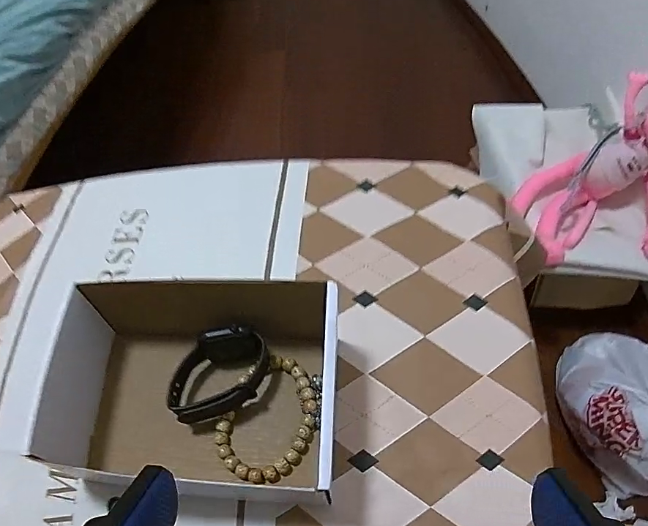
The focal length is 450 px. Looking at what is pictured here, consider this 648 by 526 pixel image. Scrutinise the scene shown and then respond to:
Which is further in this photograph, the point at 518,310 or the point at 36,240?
the point at 36,240

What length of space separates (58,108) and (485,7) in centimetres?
150.9

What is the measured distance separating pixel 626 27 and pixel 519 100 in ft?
1.95

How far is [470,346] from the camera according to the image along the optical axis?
30.5 cm

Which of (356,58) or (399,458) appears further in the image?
(356,58)

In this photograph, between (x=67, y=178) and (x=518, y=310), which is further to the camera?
(x=67, y=178)

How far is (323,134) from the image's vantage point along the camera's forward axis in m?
1.17

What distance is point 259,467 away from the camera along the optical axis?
0.853 ft

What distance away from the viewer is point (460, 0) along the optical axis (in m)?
1.69

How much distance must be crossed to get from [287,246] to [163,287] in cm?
12.3

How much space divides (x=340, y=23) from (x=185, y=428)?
1731 mm

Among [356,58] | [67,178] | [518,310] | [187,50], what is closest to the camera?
[518,310]

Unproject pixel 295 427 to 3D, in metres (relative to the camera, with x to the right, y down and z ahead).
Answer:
(-0.019, 0.105, 0.275)

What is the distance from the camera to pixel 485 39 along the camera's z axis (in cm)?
150.2

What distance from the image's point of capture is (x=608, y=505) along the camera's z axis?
0.56 m

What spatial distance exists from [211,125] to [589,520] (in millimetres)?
1297

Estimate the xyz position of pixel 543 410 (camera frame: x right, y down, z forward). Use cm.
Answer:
(15.3, 9.8, 27.5)

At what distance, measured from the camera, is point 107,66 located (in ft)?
5.12

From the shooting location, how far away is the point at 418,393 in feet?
0.94

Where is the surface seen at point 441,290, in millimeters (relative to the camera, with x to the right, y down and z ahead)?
(89, 20, 335)

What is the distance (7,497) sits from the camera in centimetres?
24.5

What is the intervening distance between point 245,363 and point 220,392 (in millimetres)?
27

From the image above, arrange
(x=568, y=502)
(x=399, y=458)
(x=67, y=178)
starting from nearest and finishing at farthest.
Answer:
(x=568, y=502) → (x=399, y=458) → (x=67, y=178)
